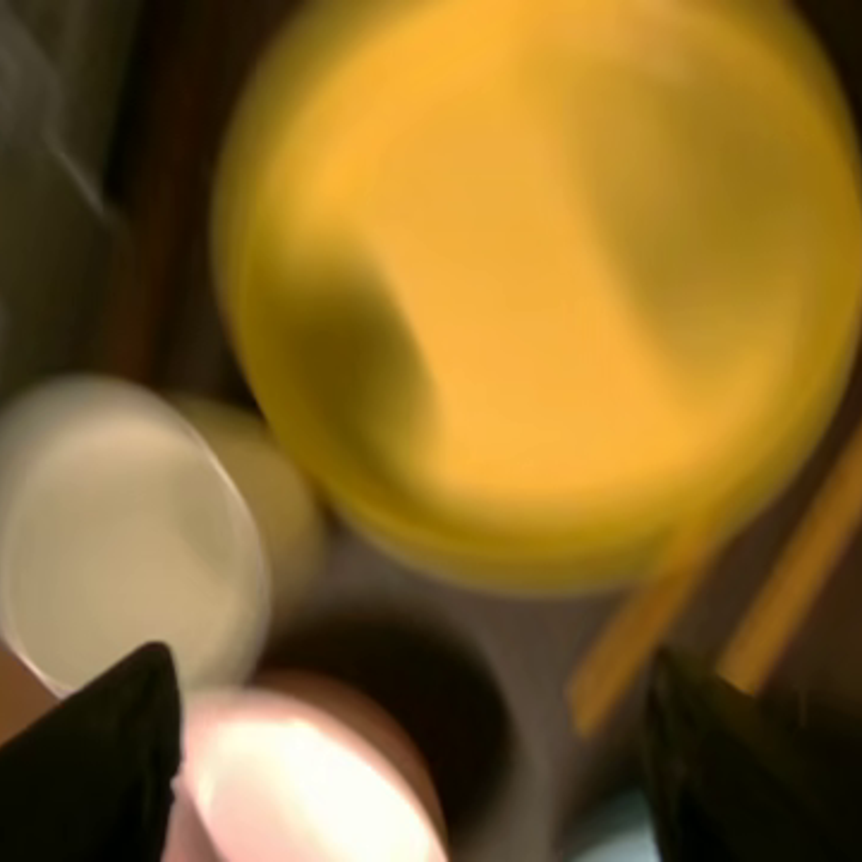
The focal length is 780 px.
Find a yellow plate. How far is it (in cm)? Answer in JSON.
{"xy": [539, 228], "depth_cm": 24.6}
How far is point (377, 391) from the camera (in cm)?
25.7
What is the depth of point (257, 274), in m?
0.250
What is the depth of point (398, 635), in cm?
26.1
